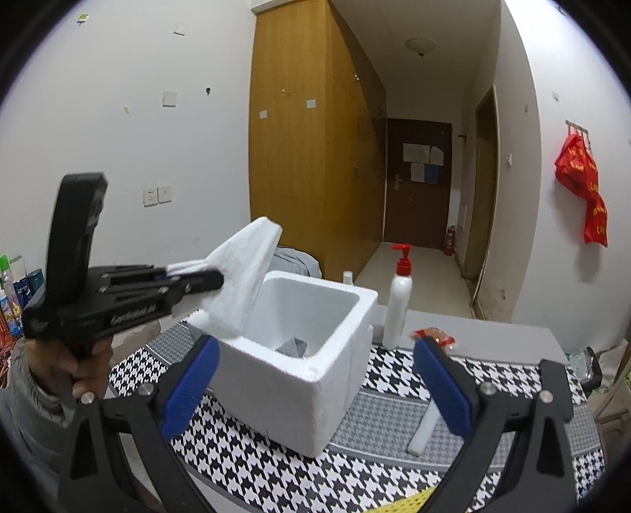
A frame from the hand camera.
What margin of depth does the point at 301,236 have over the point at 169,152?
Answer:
Approximately 62.9 cm
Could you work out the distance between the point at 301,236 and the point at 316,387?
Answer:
Approximately 146.9 cm
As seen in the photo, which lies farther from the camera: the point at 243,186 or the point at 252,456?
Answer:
The point at 243,186
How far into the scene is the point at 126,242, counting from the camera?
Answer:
Approximately 87.1 cm
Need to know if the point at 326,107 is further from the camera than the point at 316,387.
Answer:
Yes
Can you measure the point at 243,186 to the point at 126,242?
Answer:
Approximately 92.6 cm
